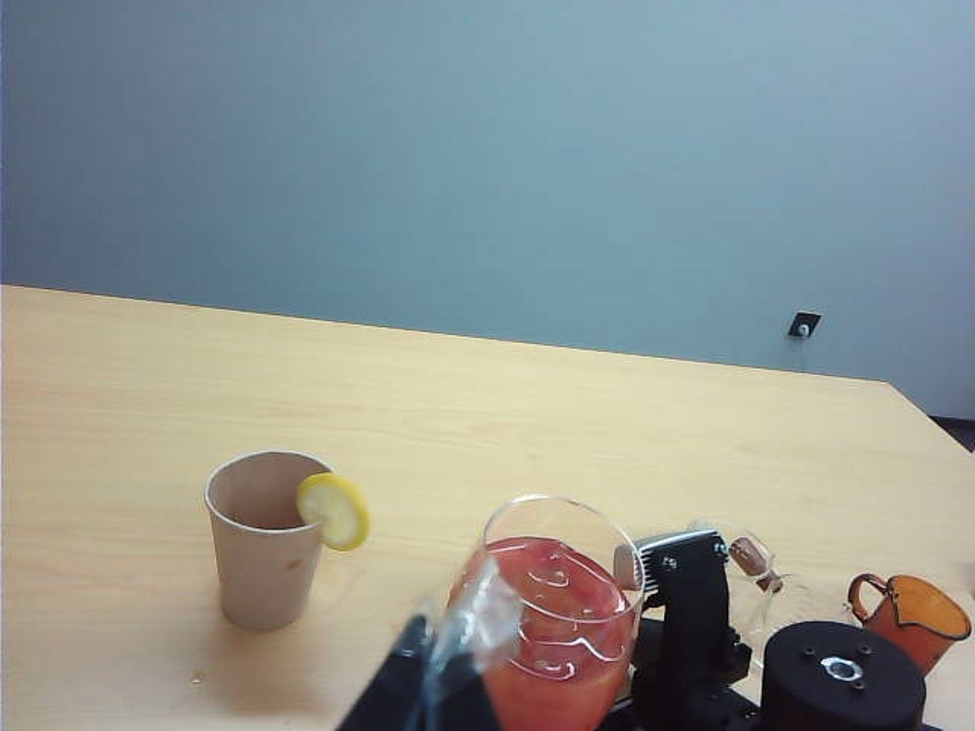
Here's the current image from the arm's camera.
> Sideways, where's the lemon slice at x=329, y=498 compared to the fingertips, in inches?
Left by 3.6 inches.
> Depth to the lemon slice at x=329, y=498, please. (in inches)
15.5 inches.
